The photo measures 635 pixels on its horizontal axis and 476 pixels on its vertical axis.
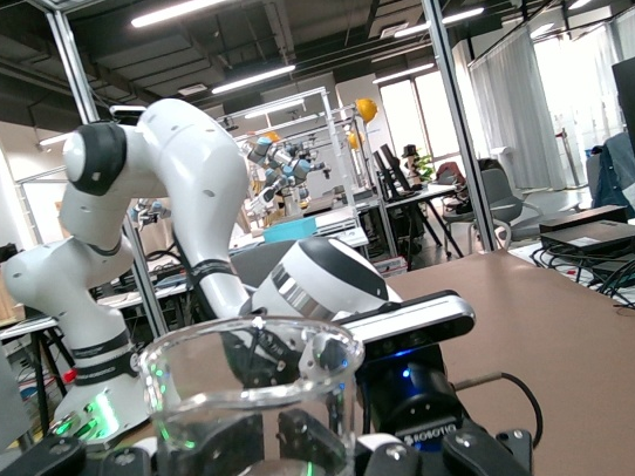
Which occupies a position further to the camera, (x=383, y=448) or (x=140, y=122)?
(x=140, y=122)

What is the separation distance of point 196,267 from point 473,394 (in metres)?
0.459

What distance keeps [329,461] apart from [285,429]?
0.014m

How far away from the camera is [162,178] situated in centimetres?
62.1

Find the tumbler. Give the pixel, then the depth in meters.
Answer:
[248, 413], 0.094 meters

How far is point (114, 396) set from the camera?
2.803ft

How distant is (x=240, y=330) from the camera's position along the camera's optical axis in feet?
0.425

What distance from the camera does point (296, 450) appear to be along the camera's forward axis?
97mm

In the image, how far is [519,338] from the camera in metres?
0.836

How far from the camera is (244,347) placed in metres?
0.130

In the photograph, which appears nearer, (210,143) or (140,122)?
(210,143)

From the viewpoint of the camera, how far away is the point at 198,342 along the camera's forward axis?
12.3cm

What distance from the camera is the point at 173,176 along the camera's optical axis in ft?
1.957

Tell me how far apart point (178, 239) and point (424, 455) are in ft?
1.692

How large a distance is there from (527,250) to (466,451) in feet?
4.703

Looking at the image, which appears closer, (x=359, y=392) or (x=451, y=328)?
(x=451, y=328)

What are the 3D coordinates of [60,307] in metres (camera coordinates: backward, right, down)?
(-0.793, -0.461, 0.125)

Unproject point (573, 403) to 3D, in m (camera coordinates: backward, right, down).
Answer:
(-0.608, 0.342, 0.222)
